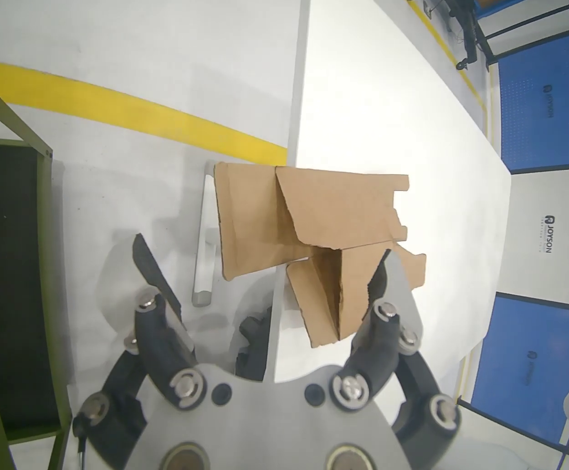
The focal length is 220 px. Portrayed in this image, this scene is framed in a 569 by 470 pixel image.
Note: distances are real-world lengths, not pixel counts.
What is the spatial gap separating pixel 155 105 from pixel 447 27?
2763mm

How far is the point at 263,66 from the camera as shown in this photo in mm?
856

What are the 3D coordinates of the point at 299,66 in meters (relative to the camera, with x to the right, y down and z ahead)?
(0.014, -0.149, 0.193)

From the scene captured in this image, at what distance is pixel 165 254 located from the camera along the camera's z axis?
2.228ft

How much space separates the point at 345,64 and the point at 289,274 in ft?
0.703

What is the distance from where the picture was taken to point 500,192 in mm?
690

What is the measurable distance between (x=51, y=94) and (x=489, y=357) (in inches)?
164.56

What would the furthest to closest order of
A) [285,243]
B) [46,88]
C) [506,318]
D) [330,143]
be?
[506,318] > [46,88] > [330,143] > [285,243]

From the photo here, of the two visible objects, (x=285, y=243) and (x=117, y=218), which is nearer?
(x=285, y=243)

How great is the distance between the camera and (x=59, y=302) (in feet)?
1.707

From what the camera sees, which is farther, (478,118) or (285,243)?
(478,118)

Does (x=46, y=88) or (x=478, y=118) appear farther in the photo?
(x=478, y=118)

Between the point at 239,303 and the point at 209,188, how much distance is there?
1.480ft

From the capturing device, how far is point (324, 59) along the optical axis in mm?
202

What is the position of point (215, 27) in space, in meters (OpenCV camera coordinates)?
(-0.243, -0.738, 0.735)

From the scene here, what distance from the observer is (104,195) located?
575 millimetres

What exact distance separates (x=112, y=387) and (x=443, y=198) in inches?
18.96

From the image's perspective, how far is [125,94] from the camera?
1.936 ft

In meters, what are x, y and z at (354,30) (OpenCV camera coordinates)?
(0.073, -0.213, 0.223)

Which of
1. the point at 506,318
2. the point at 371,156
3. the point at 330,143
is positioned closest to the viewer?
the point at 330,143

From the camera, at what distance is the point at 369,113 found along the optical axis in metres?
0.244

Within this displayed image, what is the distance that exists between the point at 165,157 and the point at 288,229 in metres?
0.658

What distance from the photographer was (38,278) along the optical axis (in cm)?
38.2
